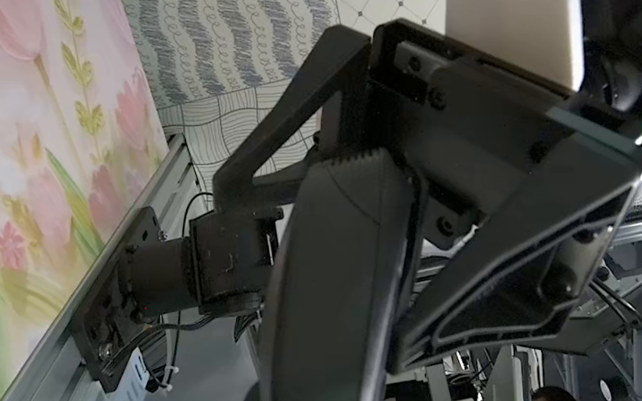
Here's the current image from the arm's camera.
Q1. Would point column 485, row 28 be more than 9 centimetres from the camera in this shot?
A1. yes

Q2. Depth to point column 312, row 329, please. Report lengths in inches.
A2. ~3.5 inches

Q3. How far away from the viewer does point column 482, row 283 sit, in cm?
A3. ~14.1 centimetres

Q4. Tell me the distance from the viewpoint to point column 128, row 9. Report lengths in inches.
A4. ~28.3 inches

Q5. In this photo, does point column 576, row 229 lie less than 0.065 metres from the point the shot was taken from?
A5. no

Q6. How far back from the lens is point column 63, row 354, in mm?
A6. ~392 millimetres

